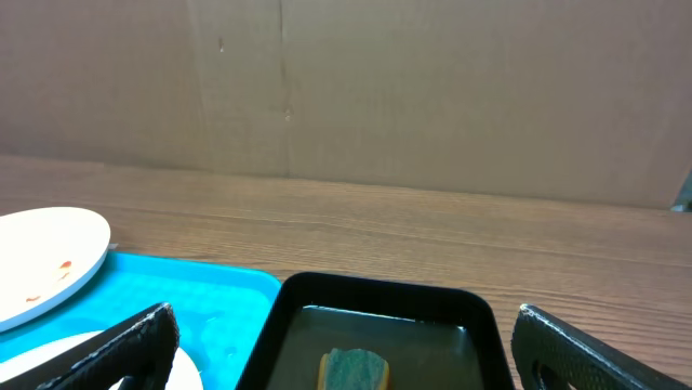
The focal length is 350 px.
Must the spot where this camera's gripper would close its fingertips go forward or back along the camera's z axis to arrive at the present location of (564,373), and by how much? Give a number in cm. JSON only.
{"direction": "back", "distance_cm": 2.1}

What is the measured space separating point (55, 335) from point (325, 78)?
466 millimetres

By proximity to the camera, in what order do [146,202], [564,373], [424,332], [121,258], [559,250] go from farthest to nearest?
[146,202], [559,250], [121,258], [424,332], [564,373]

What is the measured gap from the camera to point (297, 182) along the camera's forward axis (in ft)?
2.095

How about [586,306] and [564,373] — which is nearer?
[564,373]

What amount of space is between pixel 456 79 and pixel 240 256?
41.1 cm

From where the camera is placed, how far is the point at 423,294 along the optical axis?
1.072 ft

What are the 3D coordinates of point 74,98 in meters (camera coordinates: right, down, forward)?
(-0.502, -0.178, 0.648)

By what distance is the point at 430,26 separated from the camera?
20.25 inches

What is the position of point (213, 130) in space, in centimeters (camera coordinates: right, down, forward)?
(-23.5, -11.4, 63.7)

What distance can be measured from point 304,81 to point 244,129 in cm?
14.2

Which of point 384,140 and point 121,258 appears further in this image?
point 384,140

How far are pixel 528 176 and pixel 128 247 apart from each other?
618 mm

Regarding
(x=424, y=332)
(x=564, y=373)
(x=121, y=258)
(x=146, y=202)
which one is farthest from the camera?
(x=146, y=202)

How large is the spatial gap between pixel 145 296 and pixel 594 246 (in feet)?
1.840

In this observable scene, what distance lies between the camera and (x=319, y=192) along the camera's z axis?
23.75 inches

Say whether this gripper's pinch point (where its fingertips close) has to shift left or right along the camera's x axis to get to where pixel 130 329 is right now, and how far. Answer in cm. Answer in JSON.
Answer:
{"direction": "left", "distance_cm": 4.6}

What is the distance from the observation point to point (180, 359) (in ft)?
0.886

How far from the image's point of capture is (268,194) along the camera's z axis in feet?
1.943

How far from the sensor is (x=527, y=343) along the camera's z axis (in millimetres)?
88

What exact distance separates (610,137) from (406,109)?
0.325 meters

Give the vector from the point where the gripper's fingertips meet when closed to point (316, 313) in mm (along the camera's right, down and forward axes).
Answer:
(-26, 82, 247)

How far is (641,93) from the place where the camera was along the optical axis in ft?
1.693

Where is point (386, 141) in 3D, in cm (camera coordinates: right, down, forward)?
(7.5, -8.9, 60.4)

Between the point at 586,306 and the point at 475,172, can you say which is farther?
the point at 475,172

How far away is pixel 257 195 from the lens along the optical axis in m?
0.587

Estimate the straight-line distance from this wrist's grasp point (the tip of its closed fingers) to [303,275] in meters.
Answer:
0.247
